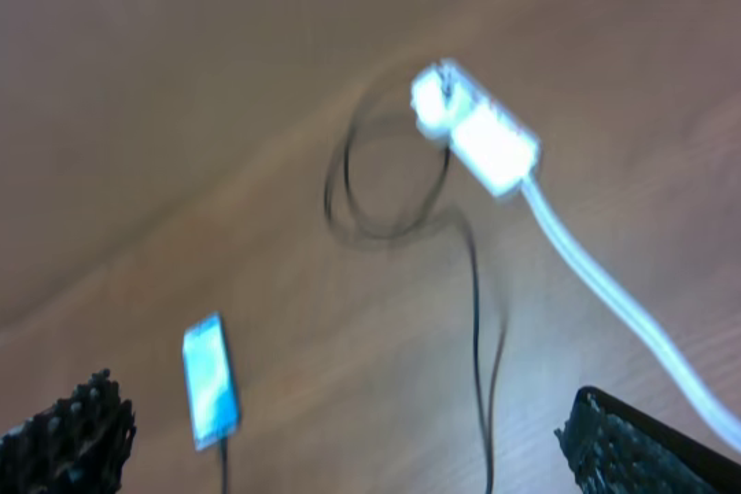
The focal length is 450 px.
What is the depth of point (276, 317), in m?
0.609
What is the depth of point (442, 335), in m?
0.492
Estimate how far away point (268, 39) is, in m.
0.616
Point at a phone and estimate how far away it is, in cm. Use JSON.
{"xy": [214, 409], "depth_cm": 58.9}
